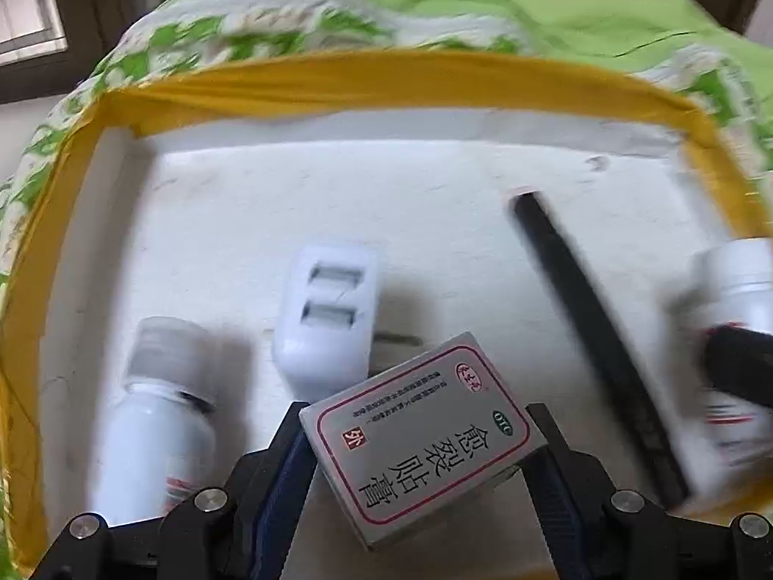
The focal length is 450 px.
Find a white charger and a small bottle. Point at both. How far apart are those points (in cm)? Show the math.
White charger: pixel (322, 336), depth ~ 10.3 cm
Small bottle: pixel (156, 442), depth ~ 10.1 cm
Offset across the image ~ 5.6 cm
Depth offset = 10.3 - 10.1 = 0.2 cm
Straight-line distance = sqrt(offset across the image**2 + depth offset**2) = sqrt(5.6**2 + 0.2**2) = 5.6 cm
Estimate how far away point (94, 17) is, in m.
0.822
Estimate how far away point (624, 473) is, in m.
0.142
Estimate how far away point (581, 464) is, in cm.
8.8
